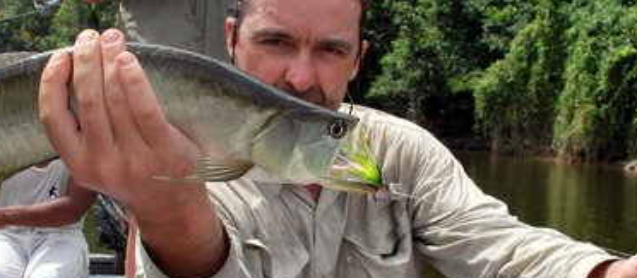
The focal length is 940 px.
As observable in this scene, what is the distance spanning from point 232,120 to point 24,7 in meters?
54.5

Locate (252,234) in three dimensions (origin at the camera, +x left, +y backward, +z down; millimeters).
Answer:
(187, -2659, 269)

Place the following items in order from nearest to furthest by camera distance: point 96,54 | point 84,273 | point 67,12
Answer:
1. point 96,54
2. point 84,273
3. point 67,12

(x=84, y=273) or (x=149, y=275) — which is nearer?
(x=149, y=275)

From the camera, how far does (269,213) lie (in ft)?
8.95

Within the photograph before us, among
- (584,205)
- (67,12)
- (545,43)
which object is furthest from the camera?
(67,12)

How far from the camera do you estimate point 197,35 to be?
4.06 meters

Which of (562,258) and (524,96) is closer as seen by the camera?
(562,258)

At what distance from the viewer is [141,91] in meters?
1.85

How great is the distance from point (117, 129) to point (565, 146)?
32.2 meters

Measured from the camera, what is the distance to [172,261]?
2150 mm

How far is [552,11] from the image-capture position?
111 feet

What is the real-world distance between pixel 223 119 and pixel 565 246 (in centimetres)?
112

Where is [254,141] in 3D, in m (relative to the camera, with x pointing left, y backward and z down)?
(0.14, -2.03, 0.01)

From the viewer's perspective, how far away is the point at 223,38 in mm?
4193

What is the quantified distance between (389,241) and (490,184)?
21435 mm

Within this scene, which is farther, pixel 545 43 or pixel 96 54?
pixel 545 43

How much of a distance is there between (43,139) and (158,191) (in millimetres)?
297

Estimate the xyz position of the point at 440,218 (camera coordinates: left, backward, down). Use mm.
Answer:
(-370, -2894, 242)

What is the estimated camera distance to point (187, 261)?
7.05ft

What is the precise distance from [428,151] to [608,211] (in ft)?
59.2

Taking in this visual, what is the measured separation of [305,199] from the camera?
2.80 m

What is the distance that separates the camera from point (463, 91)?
3786cm
